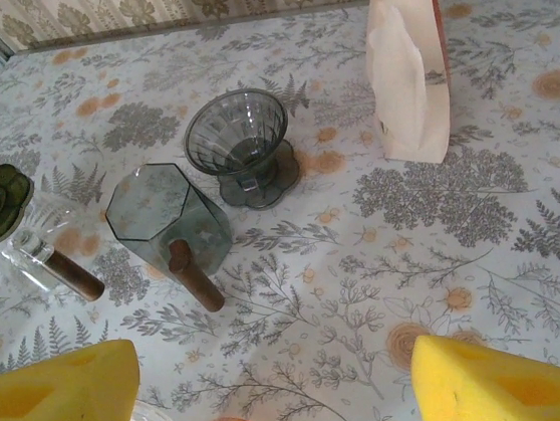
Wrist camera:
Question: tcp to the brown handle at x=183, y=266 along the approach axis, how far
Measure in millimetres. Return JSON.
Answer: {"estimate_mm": 186}

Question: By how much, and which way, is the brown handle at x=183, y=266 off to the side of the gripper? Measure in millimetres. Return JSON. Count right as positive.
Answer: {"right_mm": -67}

